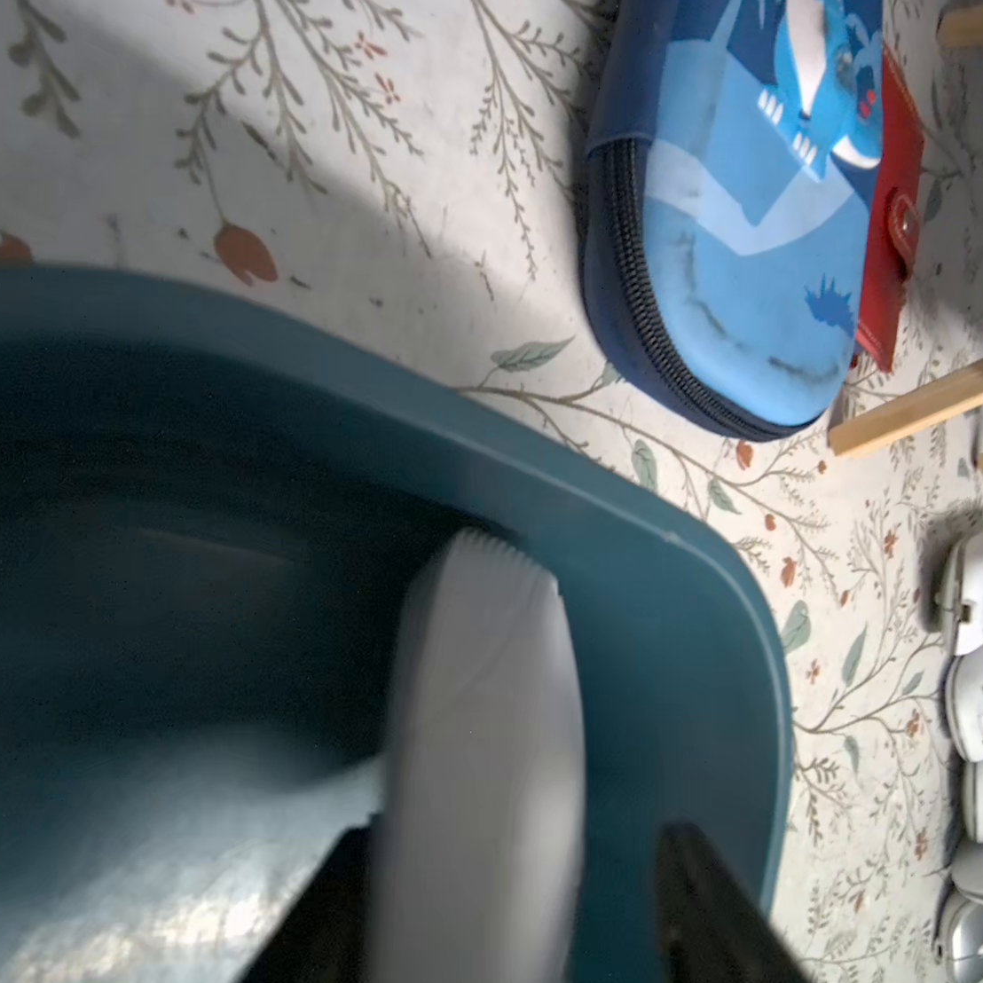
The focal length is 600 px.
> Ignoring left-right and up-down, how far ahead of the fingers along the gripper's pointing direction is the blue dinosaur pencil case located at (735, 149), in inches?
4.4 inches
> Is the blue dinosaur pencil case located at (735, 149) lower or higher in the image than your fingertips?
Higher
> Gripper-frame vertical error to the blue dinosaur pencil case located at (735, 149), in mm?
Up 97 millimetres
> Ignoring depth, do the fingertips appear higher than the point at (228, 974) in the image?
Yes
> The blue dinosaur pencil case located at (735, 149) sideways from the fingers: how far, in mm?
Right 57 millimetres
